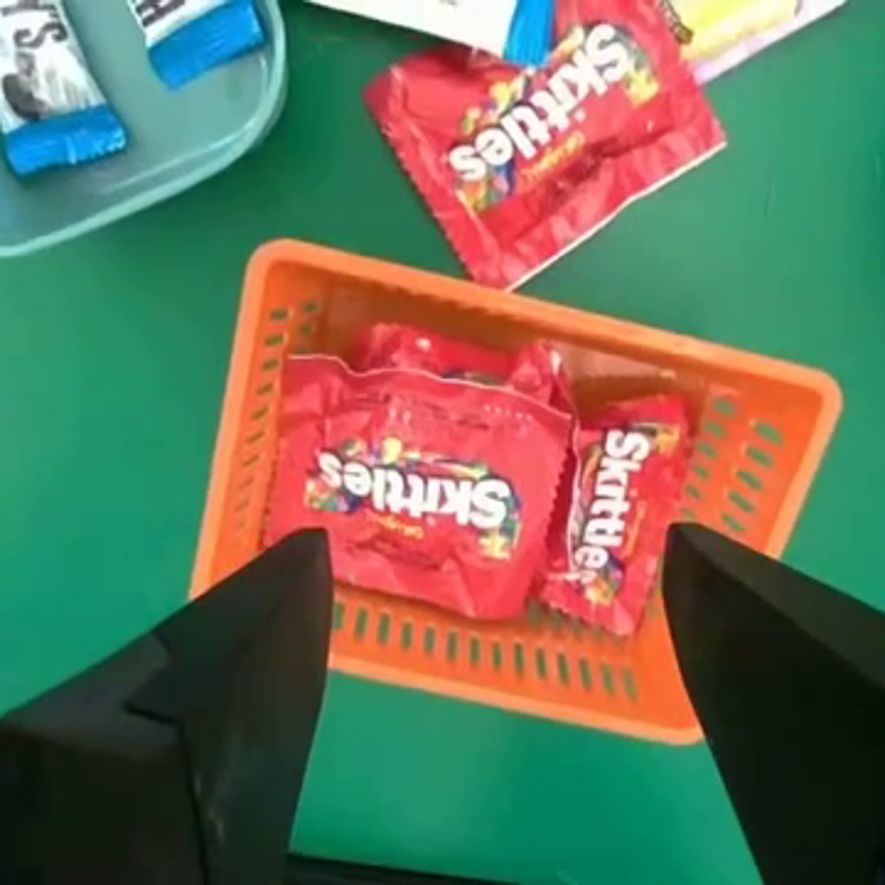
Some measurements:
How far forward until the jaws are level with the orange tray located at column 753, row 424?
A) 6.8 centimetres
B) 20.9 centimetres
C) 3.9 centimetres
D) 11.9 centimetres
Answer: D) 11.9 centimetres
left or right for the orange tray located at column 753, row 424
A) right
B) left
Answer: A) right
